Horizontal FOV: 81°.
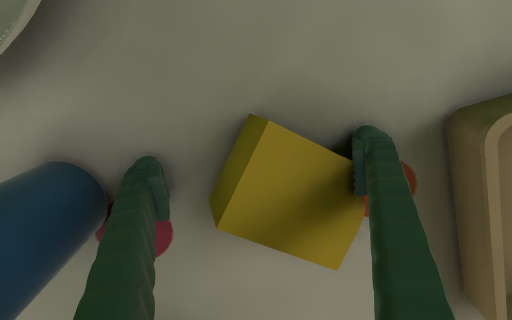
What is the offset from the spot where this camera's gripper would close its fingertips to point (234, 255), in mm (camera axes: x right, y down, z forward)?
(-20, 78, 27)

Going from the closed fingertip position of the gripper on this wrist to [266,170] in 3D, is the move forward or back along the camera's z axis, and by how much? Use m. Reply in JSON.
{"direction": "back", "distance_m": 0.058}

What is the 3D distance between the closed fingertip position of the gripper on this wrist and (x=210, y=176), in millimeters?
38

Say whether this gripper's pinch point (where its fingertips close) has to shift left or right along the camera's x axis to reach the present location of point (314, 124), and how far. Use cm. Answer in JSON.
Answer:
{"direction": "right", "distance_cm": 4.2}

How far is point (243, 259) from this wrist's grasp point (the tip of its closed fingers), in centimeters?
8.7

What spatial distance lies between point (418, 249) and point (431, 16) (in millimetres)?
173

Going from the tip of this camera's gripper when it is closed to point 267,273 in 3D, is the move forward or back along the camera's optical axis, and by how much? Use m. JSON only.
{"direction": "forward", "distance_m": 0.033}

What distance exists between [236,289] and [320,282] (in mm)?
75

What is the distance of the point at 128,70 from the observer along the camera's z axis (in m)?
0.212

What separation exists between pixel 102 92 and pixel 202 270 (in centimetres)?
16.6

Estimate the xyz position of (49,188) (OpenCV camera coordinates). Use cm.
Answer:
(-13.3, 1.8, 19.5)

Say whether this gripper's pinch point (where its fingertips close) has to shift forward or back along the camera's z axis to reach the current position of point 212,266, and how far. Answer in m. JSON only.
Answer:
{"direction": "forward", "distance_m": 0.031}

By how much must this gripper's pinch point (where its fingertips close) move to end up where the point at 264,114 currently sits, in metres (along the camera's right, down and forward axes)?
(0.005, -0.038, -0.013)

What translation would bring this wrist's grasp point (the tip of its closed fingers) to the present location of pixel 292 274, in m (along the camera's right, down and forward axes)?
(0.031, 0.097, 0.033)

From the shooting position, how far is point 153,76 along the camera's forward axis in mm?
213

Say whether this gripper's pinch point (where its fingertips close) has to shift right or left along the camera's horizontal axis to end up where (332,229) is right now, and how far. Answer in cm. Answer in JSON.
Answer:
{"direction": "right", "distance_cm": 4.8}

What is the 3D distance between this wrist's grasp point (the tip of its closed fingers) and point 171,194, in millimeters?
73

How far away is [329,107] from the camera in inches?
8.64

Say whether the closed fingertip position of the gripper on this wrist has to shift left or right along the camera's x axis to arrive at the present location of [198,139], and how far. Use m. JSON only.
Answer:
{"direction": "left", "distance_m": 0.045}

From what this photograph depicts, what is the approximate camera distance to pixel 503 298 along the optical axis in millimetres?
212
